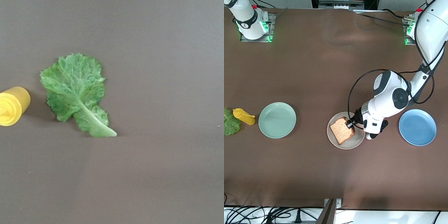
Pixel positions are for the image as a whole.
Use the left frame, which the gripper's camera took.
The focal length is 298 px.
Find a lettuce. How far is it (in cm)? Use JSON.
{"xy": [74, 95], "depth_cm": 53.8}
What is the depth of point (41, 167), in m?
0.596
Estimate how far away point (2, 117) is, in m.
0.420
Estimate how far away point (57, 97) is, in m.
0.551
